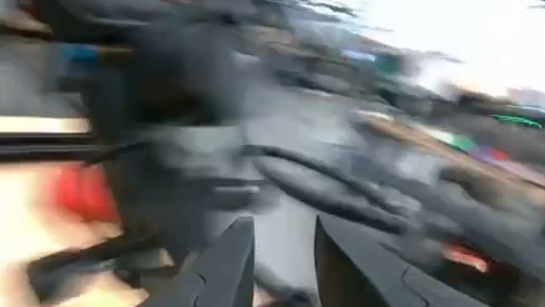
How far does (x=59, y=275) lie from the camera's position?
0.230m

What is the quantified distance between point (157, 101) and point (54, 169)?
0.483 metres

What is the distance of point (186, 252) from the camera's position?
212mm

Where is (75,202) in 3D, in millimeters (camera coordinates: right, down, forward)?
(-267, 67, 524)

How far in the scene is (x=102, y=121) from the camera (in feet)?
0.692

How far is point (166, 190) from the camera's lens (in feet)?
0.689

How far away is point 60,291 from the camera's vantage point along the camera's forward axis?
0.230 meters

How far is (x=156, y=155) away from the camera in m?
0.209

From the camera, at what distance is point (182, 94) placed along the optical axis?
0.202 meters

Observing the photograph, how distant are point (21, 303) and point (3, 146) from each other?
31.1cm

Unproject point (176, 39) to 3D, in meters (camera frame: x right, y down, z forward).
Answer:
(-0.048, -0.057, 0.199)

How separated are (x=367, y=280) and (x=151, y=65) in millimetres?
162

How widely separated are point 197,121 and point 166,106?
1.9 centimetres

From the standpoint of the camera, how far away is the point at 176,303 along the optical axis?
5.9 cm

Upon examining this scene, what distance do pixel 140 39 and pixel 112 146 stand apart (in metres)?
0.059

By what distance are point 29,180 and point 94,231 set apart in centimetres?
14.2

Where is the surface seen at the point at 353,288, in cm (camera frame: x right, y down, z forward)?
(1.5, 2.6, 7.7)

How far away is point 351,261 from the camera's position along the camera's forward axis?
78 millimetres
